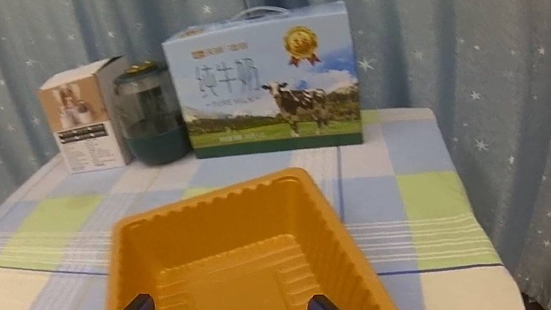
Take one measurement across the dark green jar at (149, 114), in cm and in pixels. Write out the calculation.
True size ~ 17.5 cm
Endpoints: (135, 64), (164, 164)
Size in the image = sqrt((164 - 135)**2 + (164 - 64)**2) = 104 px
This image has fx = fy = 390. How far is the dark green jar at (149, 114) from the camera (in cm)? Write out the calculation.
Distance from the camera = focal length * true size / size in the image = 390 * 17.5 / 104 = 65.6 cm
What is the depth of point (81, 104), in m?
0.630
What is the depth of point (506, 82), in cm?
58.4
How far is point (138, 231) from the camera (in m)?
0.407
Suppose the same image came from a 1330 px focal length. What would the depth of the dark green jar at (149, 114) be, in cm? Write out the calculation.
Distance from the camera = focal length * true size / size in the image = 1330 * 17.5 / 104 = 223.8 cm
